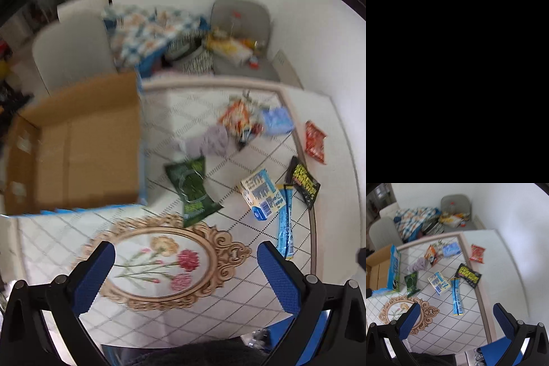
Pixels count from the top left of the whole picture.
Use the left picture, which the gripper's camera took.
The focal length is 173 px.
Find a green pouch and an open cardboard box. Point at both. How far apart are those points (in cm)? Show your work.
Green pouch: at (192, 188), depth ≈ 29.4 cm
Open cardboard box: at (77, 157), depth ≈ 32.1 cm
Offset in the image plane ≈ 25.9 cm
Depth offset = 32.1 - 29.4 = 2.7 cm
Total distance = √(offset in the image plane² + depth offset²) = √(25.9² + 2.7²) = 26.0 cm
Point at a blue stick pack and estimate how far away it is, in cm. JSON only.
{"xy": [285, 222], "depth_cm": 31.4}
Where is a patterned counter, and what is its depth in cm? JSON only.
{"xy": [172, 309], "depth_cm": 29.7}
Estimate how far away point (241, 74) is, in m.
0.712
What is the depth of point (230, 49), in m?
0.650
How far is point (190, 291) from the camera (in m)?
0.306
